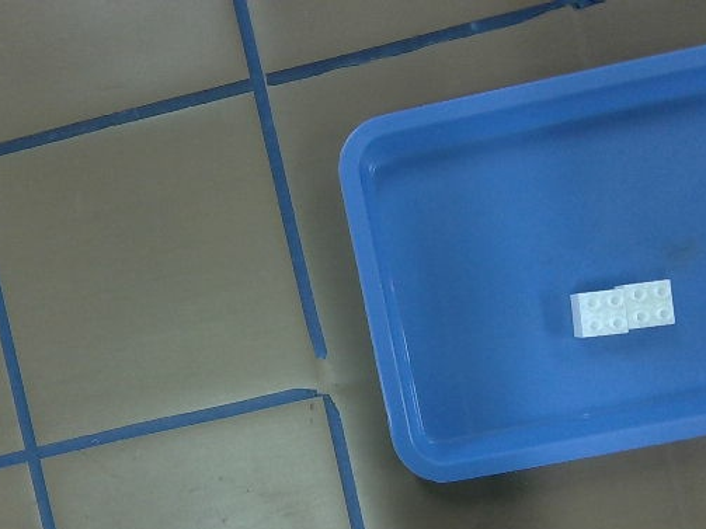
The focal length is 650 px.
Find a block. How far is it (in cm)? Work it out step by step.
Location: (600, 312)
Endpoints: (573, 316), (625, 310)
Apparent span = sqrt((625 - 573)^2 + (316 - 310)^2) = 52 px
Actual span ≈ 3.5 cm
Depth = focal length * actual span / apparent span = 650 * 3.5 / 52 = 43.8 cm
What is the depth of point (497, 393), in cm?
49.1
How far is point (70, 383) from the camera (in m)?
0.514
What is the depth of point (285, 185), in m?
0.500
